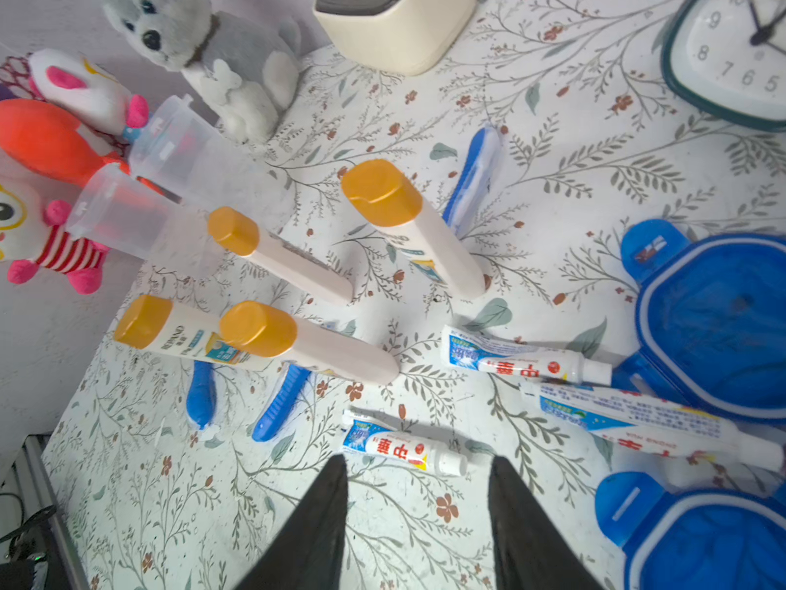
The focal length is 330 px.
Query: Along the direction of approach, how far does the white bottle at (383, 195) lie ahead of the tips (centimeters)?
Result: Approximately 8.5 cm
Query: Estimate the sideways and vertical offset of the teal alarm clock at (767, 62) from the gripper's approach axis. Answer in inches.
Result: Right by 6.8 in; up by 4.3 in
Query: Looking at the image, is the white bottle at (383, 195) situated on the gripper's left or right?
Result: Left
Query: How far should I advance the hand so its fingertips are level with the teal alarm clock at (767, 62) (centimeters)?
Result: Approximately 13.2 cm
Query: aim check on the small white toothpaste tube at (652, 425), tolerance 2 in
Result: No
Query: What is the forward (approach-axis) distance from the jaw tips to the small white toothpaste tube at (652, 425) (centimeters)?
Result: Approximately 5.0 cm
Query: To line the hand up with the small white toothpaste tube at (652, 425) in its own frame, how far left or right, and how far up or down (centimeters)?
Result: Right by 11.0 cm; down by 3.5 cm
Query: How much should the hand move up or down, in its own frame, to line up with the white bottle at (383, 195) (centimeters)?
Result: Up by 5.7 cm
